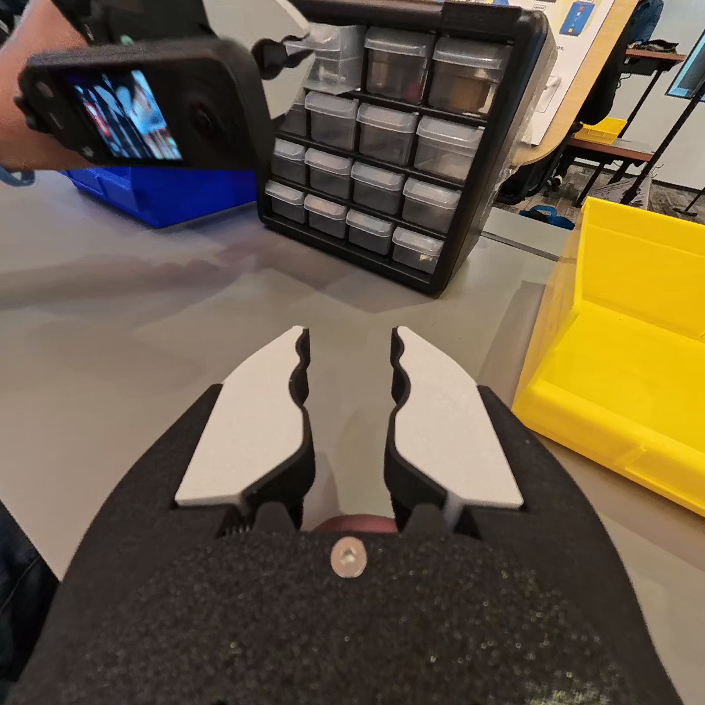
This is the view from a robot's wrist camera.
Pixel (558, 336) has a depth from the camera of 6.5 in.
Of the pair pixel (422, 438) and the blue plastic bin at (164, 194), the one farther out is the blue plastic bin at (164, 194).
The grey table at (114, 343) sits 9.1 in from the camera.
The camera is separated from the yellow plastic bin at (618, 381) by 10.7 in.
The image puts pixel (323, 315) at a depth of 11.4 in.
